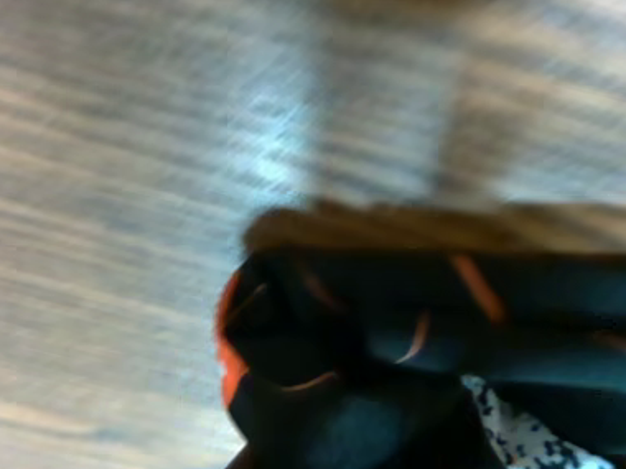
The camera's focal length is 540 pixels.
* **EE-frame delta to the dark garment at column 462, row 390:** 0.9 in right; 0.7 in up; 0.0 in forward.
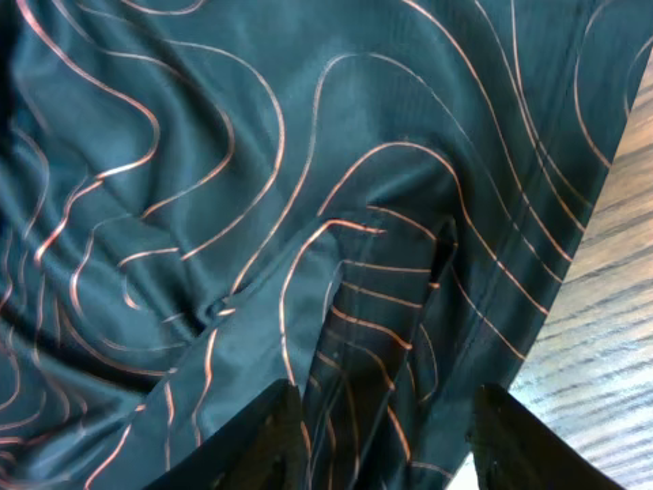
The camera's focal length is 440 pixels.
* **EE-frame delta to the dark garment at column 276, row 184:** 1.3 in left; 1.2 in up; 2.4 in forward.
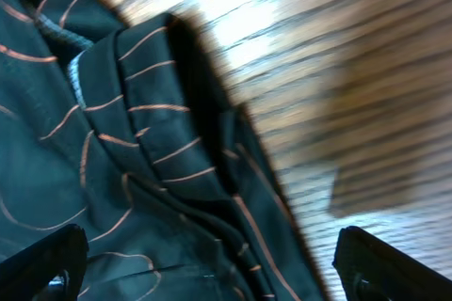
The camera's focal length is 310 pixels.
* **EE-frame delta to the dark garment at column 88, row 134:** 1.4 in left; 1.3 in up; 0.4 in forward.
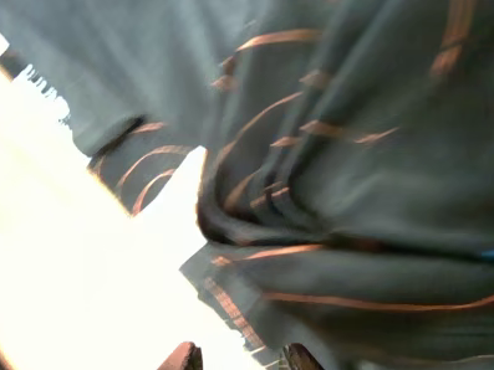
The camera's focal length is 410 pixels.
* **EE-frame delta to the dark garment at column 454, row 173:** 1.7 in right; 1.8 in up; 0.2 in forward.
